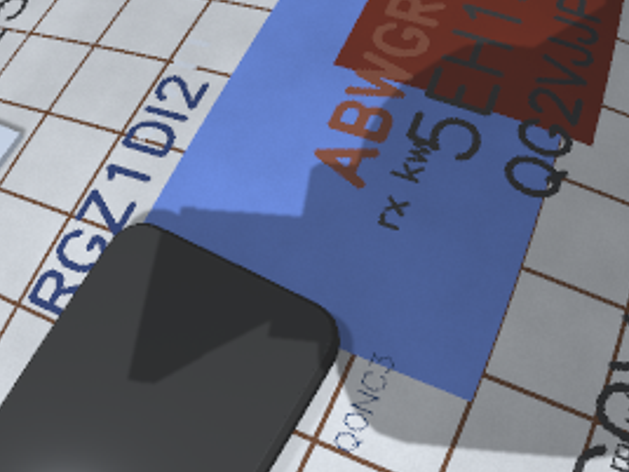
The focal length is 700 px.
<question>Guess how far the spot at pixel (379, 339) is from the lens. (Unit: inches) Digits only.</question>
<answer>6.7</answer>
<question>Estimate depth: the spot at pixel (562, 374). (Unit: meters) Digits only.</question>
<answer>0.163</answer>
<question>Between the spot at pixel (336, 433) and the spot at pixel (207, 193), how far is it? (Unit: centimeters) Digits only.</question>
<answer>7.7</answer>
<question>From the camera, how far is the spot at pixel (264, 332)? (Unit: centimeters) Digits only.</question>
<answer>16.6</answer>
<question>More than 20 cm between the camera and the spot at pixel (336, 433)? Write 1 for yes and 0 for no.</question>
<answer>0</answer>
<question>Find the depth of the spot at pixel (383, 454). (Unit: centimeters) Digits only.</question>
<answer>15.8</answer>
